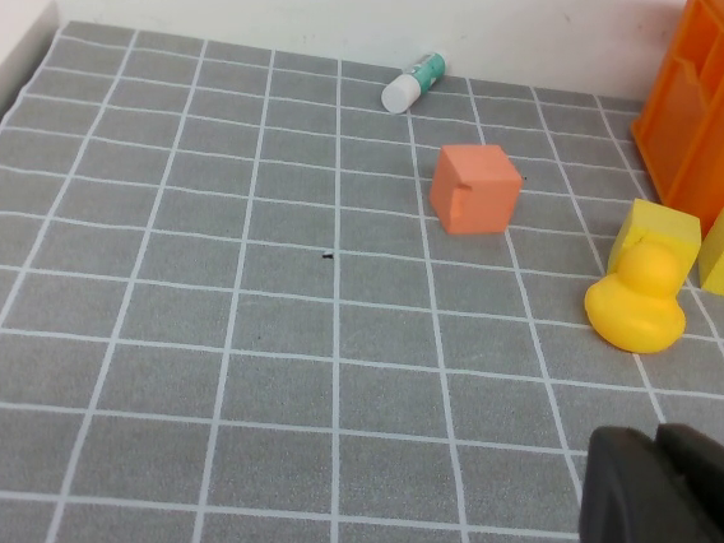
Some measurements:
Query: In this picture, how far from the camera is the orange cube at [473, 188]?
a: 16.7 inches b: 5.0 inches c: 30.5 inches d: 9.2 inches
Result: a: 16.7 inches
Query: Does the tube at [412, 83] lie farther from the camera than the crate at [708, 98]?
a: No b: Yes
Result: b: Yes
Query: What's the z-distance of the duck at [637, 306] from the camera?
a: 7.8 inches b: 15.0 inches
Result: b: 15.0 inches
